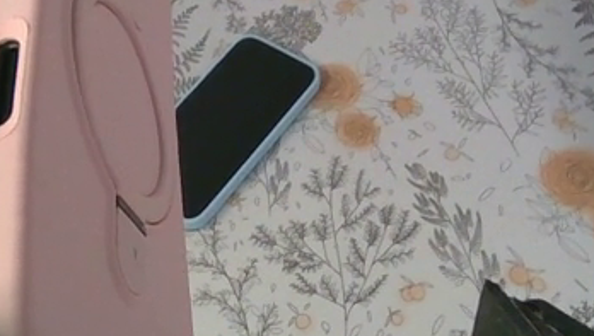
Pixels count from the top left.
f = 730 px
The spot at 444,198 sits 49 cm from the camera.
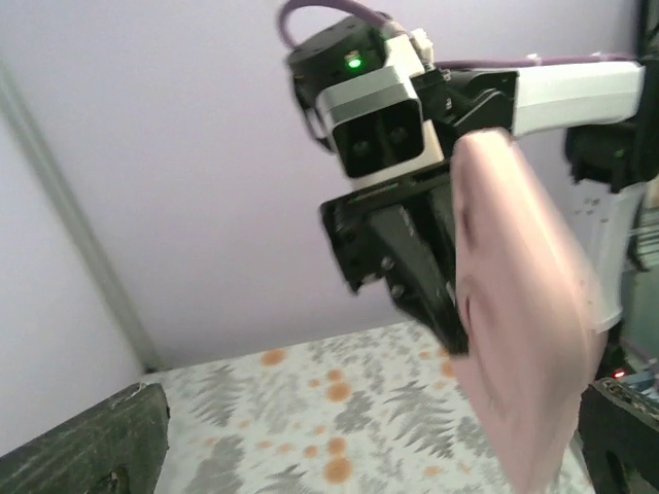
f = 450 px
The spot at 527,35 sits 70 cm from the camera.
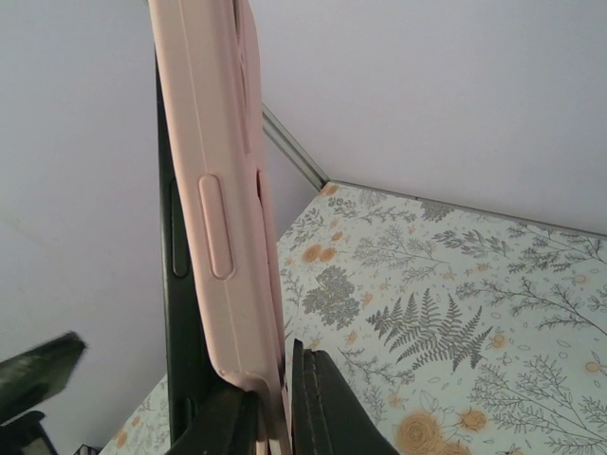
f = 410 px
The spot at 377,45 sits 42 cm from the camera.
